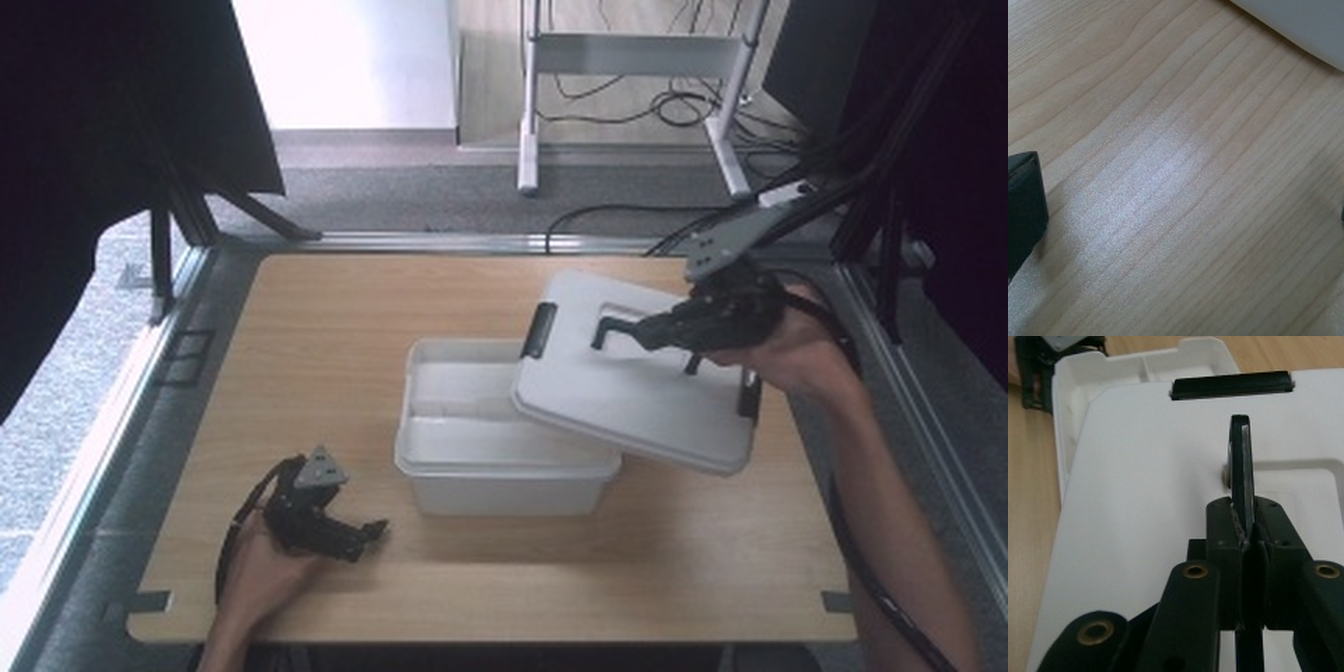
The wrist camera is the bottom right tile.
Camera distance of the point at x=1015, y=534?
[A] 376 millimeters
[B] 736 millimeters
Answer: A
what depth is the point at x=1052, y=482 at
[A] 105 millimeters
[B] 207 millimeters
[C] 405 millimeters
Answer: C
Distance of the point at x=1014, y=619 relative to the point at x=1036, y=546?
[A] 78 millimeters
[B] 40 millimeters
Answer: A
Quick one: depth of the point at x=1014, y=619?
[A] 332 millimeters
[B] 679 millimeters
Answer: A
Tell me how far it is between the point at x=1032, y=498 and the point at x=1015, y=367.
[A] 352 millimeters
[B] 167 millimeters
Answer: B
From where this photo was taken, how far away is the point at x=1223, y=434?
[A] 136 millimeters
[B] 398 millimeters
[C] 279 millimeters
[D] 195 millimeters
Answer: A
